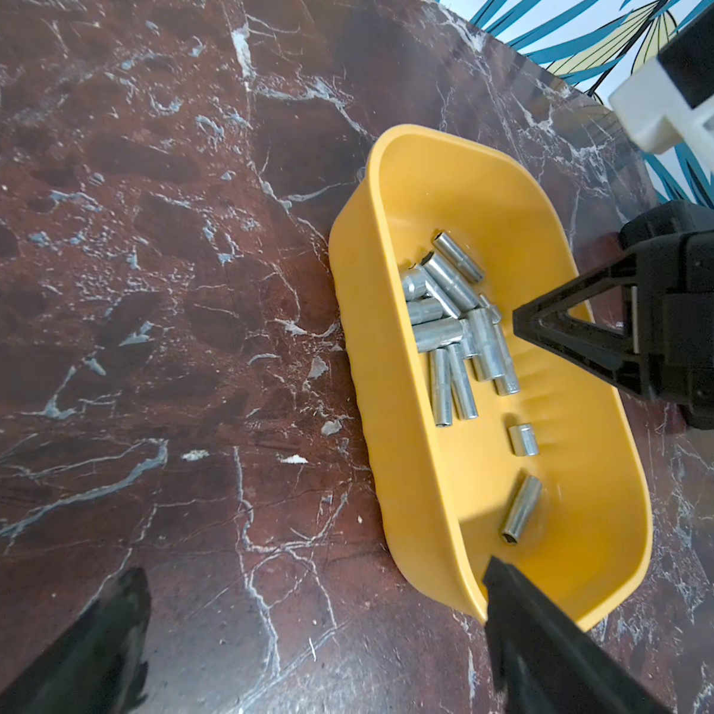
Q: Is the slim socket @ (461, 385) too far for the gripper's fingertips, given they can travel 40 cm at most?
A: No
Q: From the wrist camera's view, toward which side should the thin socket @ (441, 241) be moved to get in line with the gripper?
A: Left
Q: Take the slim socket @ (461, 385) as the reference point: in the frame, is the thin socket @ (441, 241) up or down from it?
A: Up
